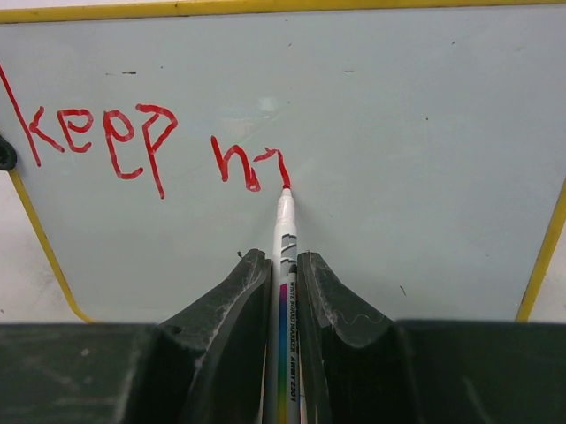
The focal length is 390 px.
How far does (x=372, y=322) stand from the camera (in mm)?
76

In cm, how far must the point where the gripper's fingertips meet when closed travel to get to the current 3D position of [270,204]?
6.1

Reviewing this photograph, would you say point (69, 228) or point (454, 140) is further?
point (69, 228)

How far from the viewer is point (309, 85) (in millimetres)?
166

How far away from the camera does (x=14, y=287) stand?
34.7 cm

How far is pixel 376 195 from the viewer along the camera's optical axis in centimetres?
18.7

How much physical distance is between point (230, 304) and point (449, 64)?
0.127 m

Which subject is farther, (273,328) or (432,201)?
(432,201)

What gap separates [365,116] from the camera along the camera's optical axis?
16.7 cm

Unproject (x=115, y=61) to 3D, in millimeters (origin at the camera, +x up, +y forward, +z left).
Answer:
(71, 180, 78)

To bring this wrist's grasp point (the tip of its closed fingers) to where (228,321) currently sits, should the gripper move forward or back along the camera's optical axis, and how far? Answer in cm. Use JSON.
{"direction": "back", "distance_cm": 7.3}

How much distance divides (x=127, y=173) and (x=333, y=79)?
0.406 ft

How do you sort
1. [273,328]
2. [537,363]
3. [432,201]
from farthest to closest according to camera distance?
[432,201]
[273,328]
[537,363]

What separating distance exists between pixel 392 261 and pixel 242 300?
136 millimetres

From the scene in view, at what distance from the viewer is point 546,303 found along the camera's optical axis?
0.881 ft

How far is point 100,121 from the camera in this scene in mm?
199

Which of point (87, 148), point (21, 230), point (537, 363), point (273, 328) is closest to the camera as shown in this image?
point (537, 363)

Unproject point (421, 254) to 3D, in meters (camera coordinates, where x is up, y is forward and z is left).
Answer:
(-0.022, 0.199, -0.073)

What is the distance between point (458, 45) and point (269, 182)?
10.3 cm

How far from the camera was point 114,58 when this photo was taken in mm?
180

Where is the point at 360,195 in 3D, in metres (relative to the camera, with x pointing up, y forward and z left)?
(0.008, 0.189, -0.038)

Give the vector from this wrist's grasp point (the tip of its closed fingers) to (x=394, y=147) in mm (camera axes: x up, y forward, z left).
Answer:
(47, 22, -50)

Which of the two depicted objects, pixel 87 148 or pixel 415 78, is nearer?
pixel 415 78

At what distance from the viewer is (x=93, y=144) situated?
0.682 ft

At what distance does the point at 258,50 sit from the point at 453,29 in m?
0.078

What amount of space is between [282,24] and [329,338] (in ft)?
0.442

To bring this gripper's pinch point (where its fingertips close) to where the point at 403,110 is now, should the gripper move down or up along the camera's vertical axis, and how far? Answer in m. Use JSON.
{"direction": "up", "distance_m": 0.061}
